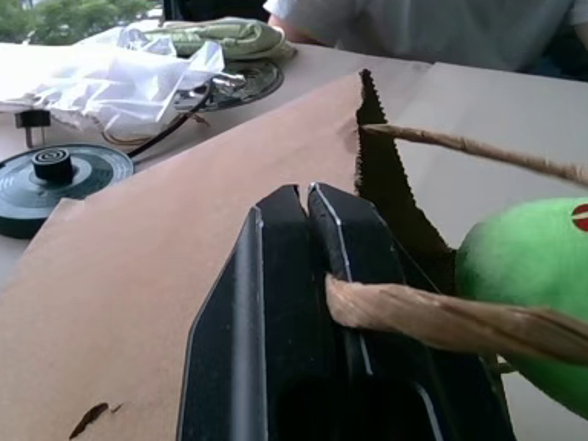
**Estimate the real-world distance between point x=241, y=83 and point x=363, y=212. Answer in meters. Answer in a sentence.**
A straight line from point x=241, y=83 to point x=363, y=212 would be 0.553 meters long.

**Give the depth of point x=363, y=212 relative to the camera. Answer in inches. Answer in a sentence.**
Along the camera's viewing axis, point x=363, y=212 is 3.1 inches out.

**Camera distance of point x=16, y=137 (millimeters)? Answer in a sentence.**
Looking through the camera, point x=16, y=137 is about 489 millimeters away.

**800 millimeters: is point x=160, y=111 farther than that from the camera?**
nope

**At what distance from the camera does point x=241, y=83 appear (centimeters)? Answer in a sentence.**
Point x=241, y=83 sits 61.2 centimeters from the camera.

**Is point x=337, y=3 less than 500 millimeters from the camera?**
nope

